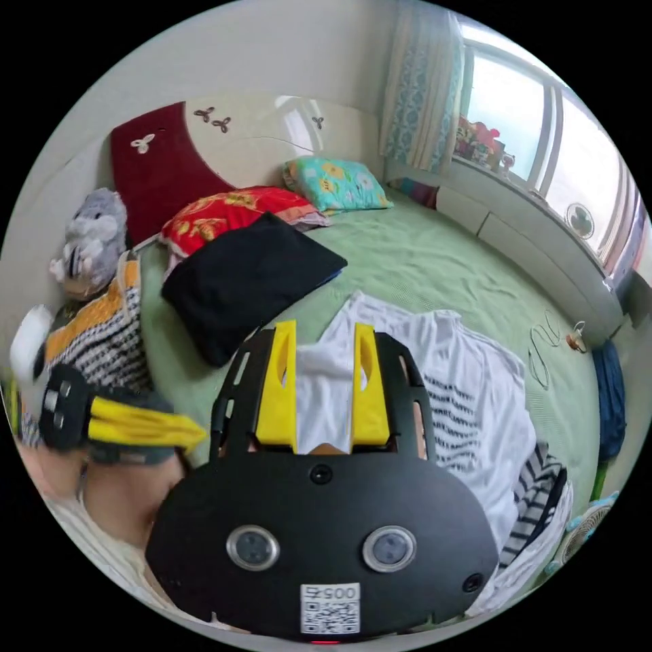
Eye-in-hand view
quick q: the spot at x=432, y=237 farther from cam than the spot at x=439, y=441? yes
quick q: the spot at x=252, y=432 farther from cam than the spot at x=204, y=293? no
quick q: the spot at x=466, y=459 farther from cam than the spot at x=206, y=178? no
